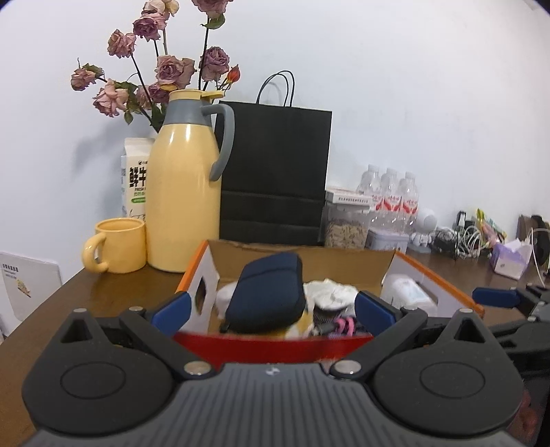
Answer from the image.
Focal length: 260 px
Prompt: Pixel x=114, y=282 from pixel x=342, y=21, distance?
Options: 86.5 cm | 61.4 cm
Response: 86.5 cm

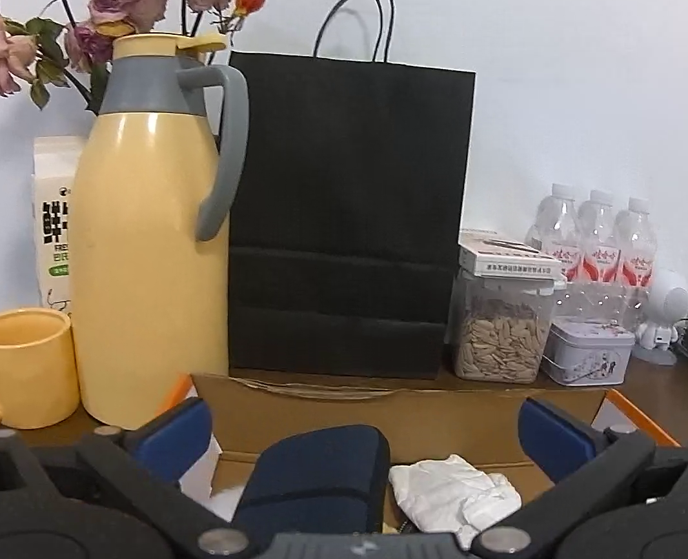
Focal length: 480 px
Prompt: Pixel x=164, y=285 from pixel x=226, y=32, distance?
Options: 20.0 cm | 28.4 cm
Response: 20.0 cm

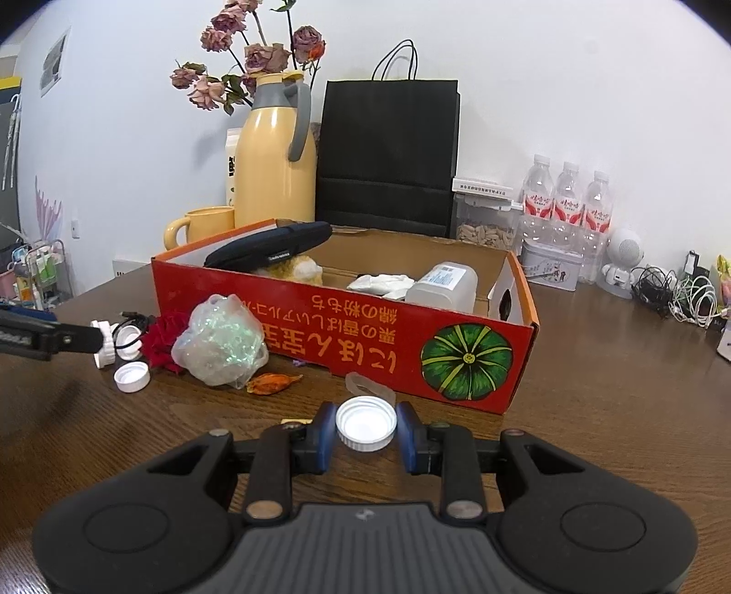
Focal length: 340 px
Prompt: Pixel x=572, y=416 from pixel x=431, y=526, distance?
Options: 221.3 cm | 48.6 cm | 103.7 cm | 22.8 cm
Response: 22.8 cm

